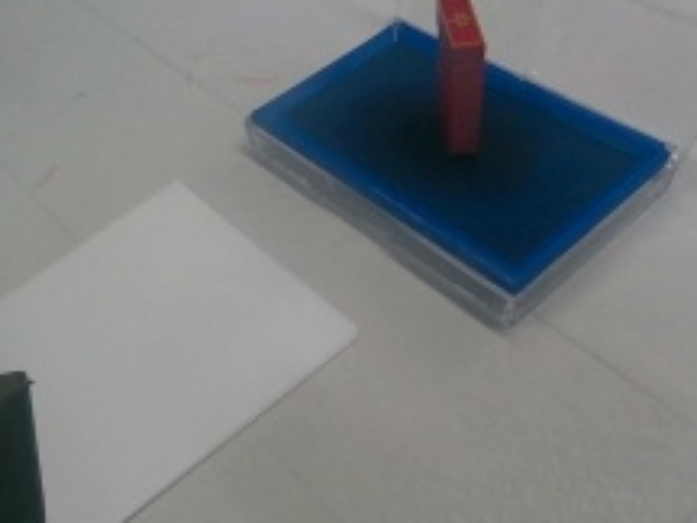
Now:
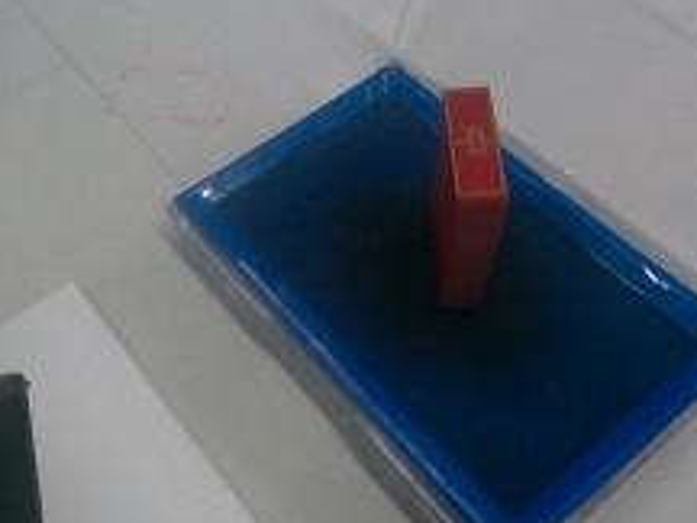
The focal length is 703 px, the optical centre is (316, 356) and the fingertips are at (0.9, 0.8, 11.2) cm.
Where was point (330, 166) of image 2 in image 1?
[361, 85]
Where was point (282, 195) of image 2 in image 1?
[327, 105]
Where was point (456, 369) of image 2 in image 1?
[464, 189]
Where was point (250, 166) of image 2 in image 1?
[303, 90]
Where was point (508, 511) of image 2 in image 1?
[510, 260]
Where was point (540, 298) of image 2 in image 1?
[517, 143]
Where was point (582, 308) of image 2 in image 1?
[547, 146]
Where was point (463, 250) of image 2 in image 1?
[460, 94]
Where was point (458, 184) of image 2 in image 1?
[452, 40]
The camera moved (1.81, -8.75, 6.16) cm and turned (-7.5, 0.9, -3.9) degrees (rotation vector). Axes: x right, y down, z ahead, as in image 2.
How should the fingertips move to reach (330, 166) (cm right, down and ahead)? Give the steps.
Match in image 1: (361, 85)
Lens distortion: small
Corrected for the turn = (361, 85) rotated by (7.5, -0.9, 3.9) degrees = (375, -23)
Parallax in y = -23 - 166 = -189 px
Pixels from centre = -23 - 356 = -379 px
Depth = (focal length * move down - pixels from centre * move ahead) / parallax = (703 * (-8.75) - (-379) * 6.16) / (-189) = (-6151.25 - (-2334.64)) / (-189) = -3816.61 / (-189) = 20.2 cm
Right of the camera = (x - centre x) * depth / focal length = (330 - 316) * 20.2 / 703 = 0.4 cm
Down from the camera = (y - centre y) * depth / focal length = (166 - 356) * 20.2 / 703 = -5.5 cm
Offset = (right, down, depth) - fingertips = (0.4, -5.5, 20.2) - (0.9, 0.8, 11.2) = (-0.5, -6.3, 9.0) cm
Between the fingers? no
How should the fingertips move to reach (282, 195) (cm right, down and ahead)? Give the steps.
Match in image 1: (327, 105)
Lens distortion: small
Corrected for the turn = (327, 105) rotated by (7.5, -0.9, 3.9) degrees = (338, -3)
Parallax in y = -3 - 195 = -198 px
Pixels from centre = -3 - 356 = -359 px
Depth = (focal length * move down - pixels from centre * move ahead) / parallax = (703 * (-8.75) - (-359) * 6.16) / (-198) = (-6151.25 - (-2211.44)) / (-198) = -3939.81 / (-198) = 19.9 cm
Right of the camera = (x - centre x) * depth / focal length = (282 - 316) * 19.9 / 703 = -1.0 cm
Down from the camera = (y - centre y) * depth / focal length = (195 - 356) * 19.9 / 703 = -4.6 cm
Offset = (right, down, depth) - fingertips = (-1.0, -4.6, 19.9) - (0.9, 0.8, 11.2) = (-1.9, -5.4, 8.7) cm
Between the fingers? no
